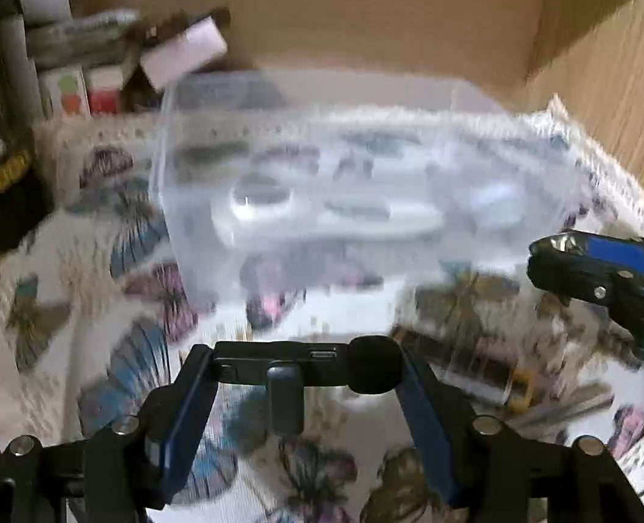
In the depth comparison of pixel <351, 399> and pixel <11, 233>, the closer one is pixel <351, 399>.
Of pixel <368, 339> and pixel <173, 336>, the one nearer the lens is pixel <368, 339>.
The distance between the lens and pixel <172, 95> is 21.3 cm.
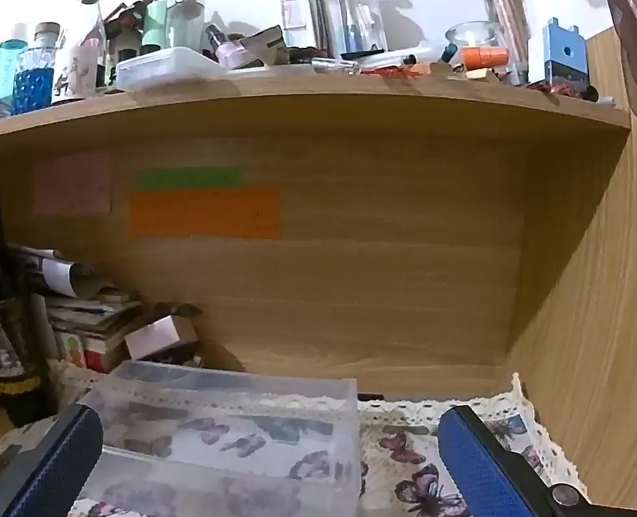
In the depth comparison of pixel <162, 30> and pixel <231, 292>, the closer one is pixel <162, 30>.
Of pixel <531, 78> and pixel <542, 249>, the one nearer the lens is pixel <531, 78>.
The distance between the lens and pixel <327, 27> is 41.2 cm.
